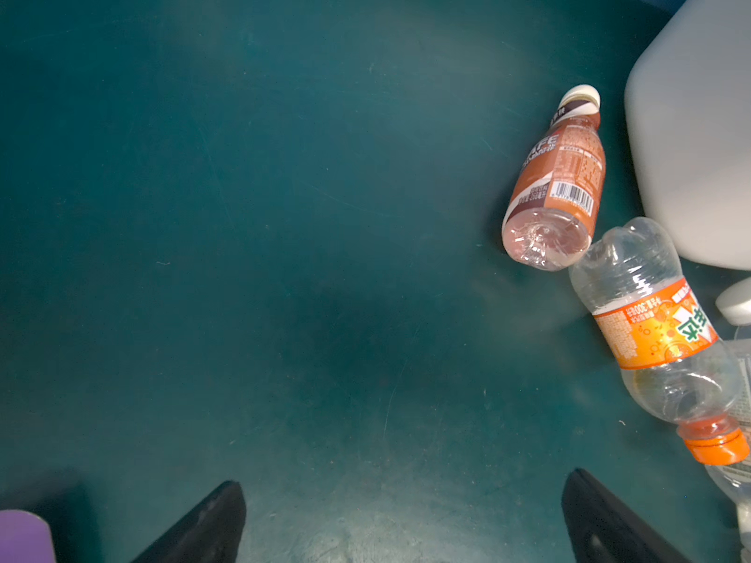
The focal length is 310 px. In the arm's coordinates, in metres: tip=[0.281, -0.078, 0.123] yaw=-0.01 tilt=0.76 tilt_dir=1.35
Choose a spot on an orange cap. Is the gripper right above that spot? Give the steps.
Orange cap: at (725, 450)
Spot straight below the gripper: (361, 435)
Gap right in the picture ≈ 0.230 m
Gap up in the picture ≈ -0.011 m
Picture right, in the arm's axes = (cos(yaw), sin(yaw)) = (cos(-0.01), sin(-0.01)) = (1.000, -0.010)
Picture up, in the arm's axes = (-sin(yaw), cos(yaw)) = (0.010, 1.000)
Move = gap right × picture right + gap up × picture up = 0.230 × (1.000, -0.010) + (-0.011) × (0.010, 1.000) = (0.230, -0.013) m
Goal = tip + move = (0.281, -0.078) + (0.230, -0.013) = (0.511, -0.091) m
Length of the move = √(0.230² + (-0.013)²) = 0.230 m
Lined up (within 0.02 m)? 0.230 ≥ 0.02, so no
